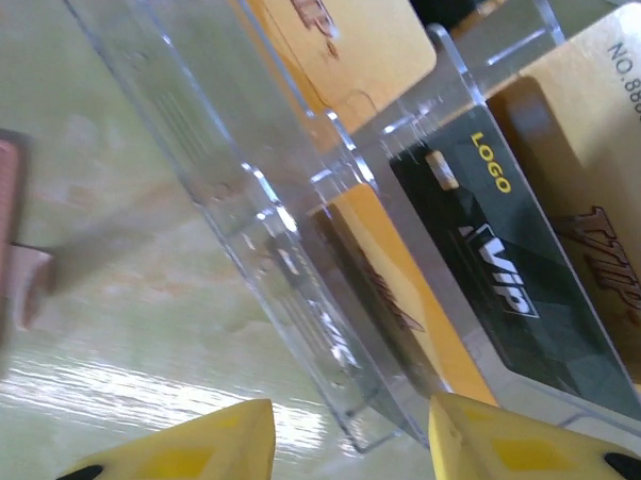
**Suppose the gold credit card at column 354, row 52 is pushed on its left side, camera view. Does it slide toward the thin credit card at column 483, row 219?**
Yes.

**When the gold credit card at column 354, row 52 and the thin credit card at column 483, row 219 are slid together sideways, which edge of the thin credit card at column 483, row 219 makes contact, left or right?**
Left.

